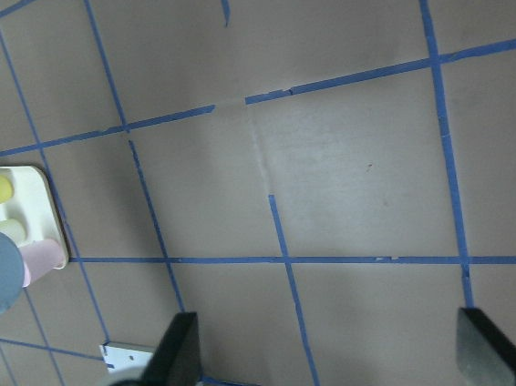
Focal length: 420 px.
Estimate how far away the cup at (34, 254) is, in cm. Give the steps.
Real size ≈ 6.5 cm
Endpoints: (28, 244), (46, 273)
Size in pixels = √((46 - 28)² + (273 - 244)²) = 34 px
Distance from the camera = focal length × real size / size in pixels = 420 × 6.5 / 34 = 80.3 cm
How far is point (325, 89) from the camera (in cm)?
52.9
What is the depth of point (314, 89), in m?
0.535
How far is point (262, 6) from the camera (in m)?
0.530
